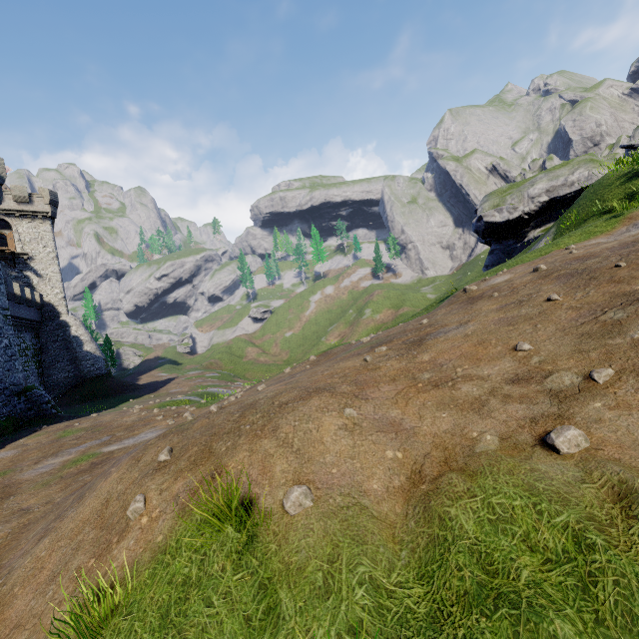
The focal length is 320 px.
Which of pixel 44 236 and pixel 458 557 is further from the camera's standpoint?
pixel 44 236

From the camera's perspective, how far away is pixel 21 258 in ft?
119

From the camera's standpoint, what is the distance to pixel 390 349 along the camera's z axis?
704 centimetres

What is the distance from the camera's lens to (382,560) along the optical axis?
9.37 feet

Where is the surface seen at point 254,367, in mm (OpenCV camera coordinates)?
(-12767, 9454, 62375)

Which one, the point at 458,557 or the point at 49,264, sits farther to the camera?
the point at 49,264

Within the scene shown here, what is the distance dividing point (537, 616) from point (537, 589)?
225mm

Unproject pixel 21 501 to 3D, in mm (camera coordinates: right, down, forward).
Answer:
(-7528, 4603, 8070)

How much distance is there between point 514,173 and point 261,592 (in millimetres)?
89614

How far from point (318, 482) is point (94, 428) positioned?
15.1 metres

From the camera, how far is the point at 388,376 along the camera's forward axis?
18.0ft

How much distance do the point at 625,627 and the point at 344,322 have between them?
6848cm

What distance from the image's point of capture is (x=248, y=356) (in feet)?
225

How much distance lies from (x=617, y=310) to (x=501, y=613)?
181 inches

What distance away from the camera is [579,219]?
53.2 ft

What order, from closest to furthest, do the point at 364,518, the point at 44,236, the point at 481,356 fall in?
the point at 364,518, the point at 481,356, the point at 44,236

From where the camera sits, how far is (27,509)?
24.6ft

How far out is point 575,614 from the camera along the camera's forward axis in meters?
2.05

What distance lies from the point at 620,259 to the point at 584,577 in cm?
684

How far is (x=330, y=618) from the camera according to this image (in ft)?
8.26

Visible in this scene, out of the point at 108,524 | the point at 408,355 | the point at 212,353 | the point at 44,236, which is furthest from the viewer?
the point at 212,353

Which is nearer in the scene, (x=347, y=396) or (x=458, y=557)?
(x=458, y=557)

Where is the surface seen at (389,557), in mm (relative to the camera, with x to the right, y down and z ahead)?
(632, 2138, 2869)
